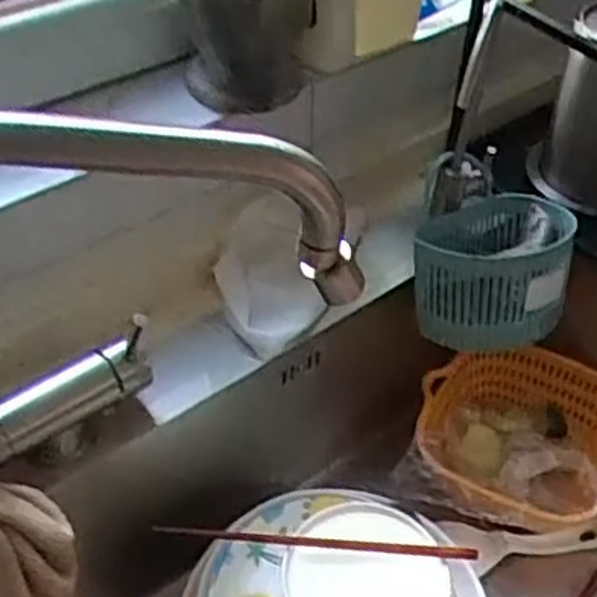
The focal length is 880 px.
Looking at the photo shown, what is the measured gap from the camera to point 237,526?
0.737 metres

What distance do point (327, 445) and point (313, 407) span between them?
4.6cm

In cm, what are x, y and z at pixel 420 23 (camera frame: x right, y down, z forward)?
(11.0, -24.8, 79.2)

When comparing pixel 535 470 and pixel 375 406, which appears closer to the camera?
pixel 535 470

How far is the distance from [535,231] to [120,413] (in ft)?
1.409

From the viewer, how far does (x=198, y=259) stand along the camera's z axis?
0.742 m

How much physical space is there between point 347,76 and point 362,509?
14.56 inches

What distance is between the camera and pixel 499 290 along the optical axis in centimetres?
74.2

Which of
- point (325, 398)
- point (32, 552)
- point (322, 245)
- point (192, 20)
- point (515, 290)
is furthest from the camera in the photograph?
point (325, 398)

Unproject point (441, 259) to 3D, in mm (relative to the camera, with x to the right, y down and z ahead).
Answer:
(121, -34, 741)

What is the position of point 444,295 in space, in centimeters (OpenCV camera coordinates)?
(12.9, -0.3, 77.0)

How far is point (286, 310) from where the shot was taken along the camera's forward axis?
736 millimetres

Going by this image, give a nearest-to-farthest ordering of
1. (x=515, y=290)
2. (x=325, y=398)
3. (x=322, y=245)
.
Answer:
(x=322, y=245) < (x=515, y=290) < (x=325, y=398)

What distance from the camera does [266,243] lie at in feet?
2.441

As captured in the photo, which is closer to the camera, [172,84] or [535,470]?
[172,84]

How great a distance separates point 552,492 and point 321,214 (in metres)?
0.508

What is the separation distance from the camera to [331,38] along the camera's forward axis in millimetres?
740

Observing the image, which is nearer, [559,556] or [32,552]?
[32,552]

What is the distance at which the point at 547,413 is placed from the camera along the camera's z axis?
0.923m

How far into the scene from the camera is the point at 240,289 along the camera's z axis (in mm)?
748

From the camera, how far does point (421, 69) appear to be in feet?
2.658

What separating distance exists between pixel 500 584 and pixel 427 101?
465 millimetres

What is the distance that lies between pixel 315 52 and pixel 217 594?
450mm
